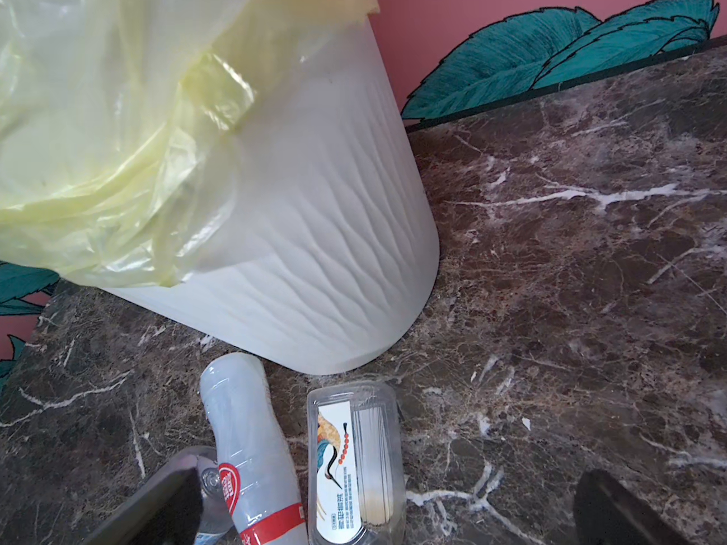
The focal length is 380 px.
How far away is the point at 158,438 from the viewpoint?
1.349 feet

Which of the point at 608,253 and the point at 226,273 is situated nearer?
the point at 226,273

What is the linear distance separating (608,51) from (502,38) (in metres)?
0.115

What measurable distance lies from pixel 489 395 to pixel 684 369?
0.129 meters

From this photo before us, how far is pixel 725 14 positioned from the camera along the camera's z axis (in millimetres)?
350

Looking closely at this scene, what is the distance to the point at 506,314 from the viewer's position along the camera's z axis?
310mm

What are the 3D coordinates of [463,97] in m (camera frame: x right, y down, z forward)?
(0.125, -0.203, 0.463)

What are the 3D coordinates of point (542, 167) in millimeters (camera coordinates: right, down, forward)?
(176, -95, 359)

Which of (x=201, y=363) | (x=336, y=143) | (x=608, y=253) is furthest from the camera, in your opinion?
(x=201, y=363)

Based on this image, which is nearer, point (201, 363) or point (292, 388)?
point (292, 388)

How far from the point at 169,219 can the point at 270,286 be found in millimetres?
81

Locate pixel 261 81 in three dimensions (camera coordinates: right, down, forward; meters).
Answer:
(-0.035, -0.062, 0.134)

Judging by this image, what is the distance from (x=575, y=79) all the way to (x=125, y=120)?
45.2 cm

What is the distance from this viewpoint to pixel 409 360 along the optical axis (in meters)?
0.328

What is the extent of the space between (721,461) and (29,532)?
0.633 metres

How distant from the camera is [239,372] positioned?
1.077 ft

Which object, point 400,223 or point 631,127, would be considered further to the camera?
point 631,127

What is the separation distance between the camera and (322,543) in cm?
23.5

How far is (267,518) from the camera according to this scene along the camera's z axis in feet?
0.890

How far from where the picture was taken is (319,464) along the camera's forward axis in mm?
253

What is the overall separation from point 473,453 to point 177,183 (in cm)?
25.2

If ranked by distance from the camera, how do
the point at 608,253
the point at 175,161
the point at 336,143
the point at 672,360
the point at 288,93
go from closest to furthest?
the point at 175,161
the point at 288,93
the point at 336,143
the point at 672,360
the point at 608,253

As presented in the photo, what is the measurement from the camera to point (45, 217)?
5.60 inches
